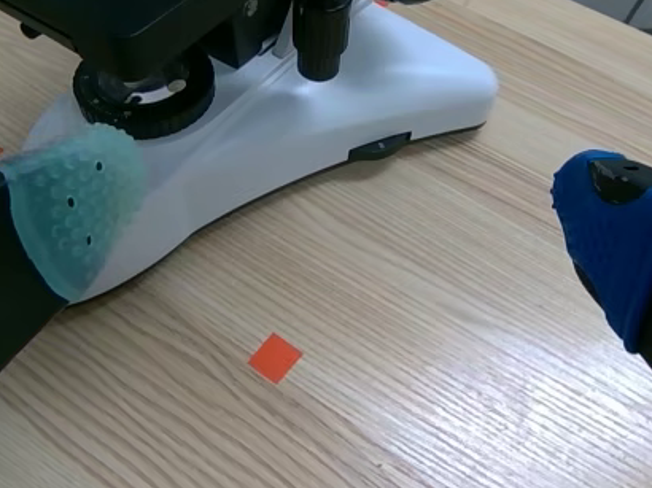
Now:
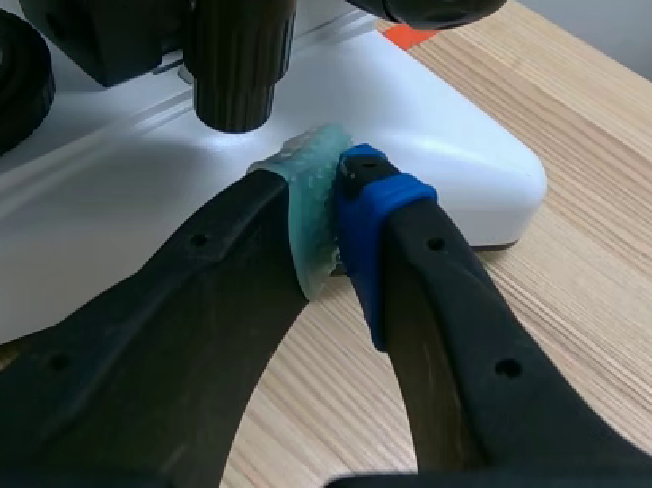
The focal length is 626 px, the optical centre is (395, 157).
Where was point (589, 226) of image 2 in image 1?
[531, 107]
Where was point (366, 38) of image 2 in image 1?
[370, 8]
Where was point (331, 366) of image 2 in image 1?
[387, 211]
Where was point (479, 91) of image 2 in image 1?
[444, 27]
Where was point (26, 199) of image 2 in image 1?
[219, 136]
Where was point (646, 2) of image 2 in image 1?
out of view
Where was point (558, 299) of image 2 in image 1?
[517, 154]
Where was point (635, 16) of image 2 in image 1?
out of view
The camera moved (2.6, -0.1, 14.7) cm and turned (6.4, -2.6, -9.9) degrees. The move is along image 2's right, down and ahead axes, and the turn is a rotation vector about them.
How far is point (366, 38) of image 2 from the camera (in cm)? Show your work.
Match in image 1: (370, 8)
Lens distortion: small
Corrected for the turn = (370, 8) rotated by (-6.4, 2.6, 9.9) degrees = (418, 80)
Disparity in x = 418 - 366 = 52 px
Pixels from centre = 418 - 395 = 23 px
Depth = (focal length * move right - pixels from centre * move ahead) / disparity = (626 * 2.6 - 23 * 14.7) / 52 = (1627.6 - 338.1) / 52 = 1289.5 / 52 = 24.8 cm
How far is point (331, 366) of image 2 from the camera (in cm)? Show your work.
Match in image 1: (387, 211)
Lens distortion: small
Corrected for the turn = (387, 211) rotated by (-6.4, 2.6, 9.9) degrees = (400, 282)
Disparity in y = 282 - 366 = -84 px
Pixels from centre = 282 - 157 = 125 px
Depth = (focal length * move down - pixels from centre * move ahead) / disparity = (626 * (-0.1) - 125 * 14.7) / (-84) = (-62.6 - 1837.5) / (-84) = -1900.1 / (-84) = 22.6 cm
